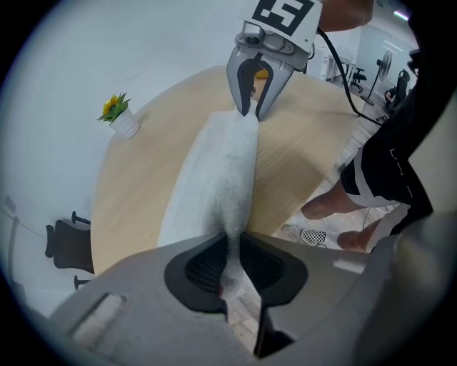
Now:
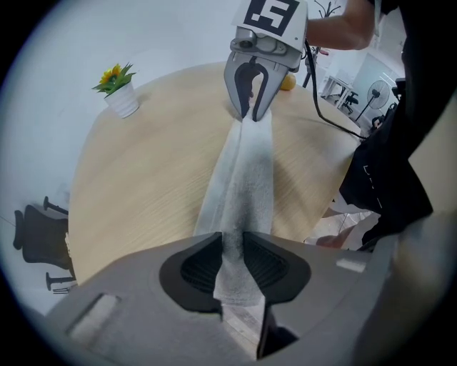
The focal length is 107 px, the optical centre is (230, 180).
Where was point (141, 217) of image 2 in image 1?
[135, 216]
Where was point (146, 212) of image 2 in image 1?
[138, 212]
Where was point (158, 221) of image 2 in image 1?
[144, 218]
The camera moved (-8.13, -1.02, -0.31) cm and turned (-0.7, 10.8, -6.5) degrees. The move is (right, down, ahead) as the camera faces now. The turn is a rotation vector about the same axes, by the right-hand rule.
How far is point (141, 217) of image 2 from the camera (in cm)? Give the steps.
In image 1: (135, 216)
Lens distortion: too large to triangulate
Depth by eye ≈ 12.3 cm
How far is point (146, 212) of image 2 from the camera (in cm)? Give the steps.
In image 1: (138, 212)
Lens distortion: too large to triangulate
Depth by eye ≈ 12.6 cm
